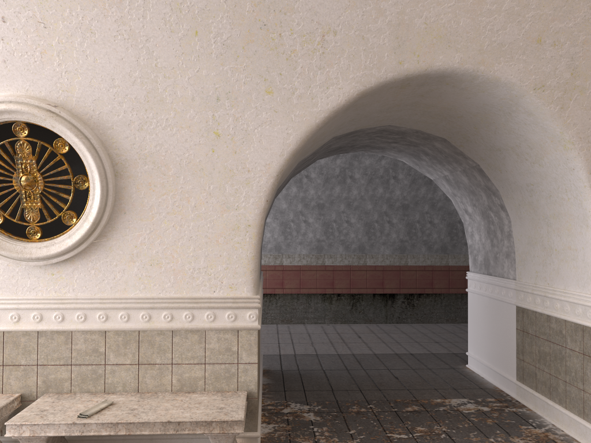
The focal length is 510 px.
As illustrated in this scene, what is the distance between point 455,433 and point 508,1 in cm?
342

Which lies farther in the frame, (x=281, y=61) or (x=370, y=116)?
(x=370, y=116)

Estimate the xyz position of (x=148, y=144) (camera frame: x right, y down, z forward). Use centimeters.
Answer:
(-106, -56, 369)

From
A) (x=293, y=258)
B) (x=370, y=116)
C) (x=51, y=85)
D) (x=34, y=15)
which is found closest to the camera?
(x=34, y=15)

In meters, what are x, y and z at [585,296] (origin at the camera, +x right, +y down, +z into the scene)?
(2.37, 0.61, 4.18)

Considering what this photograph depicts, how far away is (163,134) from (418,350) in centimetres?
536

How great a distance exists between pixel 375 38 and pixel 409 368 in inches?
177

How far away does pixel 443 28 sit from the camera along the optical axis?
3.36m

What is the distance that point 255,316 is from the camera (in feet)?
12.9

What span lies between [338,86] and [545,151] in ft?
6.22

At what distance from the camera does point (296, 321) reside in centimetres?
1221

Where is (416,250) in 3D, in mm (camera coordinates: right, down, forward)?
(2905, 700, 12298)

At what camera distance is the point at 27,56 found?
3.37 meters

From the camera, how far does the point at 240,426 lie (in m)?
3.32

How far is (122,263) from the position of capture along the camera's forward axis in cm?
389

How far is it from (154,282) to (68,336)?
760 millimetres

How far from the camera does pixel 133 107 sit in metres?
3.57

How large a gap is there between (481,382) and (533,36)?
404 cm

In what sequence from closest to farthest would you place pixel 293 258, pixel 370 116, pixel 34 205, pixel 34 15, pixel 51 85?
pixel 34 15
pixel 51 85
pixel 34 205
pixel 370 116
pixel 293 258

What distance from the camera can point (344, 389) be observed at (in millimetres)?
5628

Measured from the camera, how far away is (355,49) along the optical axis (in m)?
3.43

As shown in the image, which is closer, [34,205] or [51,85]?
[51,85]

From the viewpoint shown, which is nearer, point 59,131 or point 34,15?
point 34,15
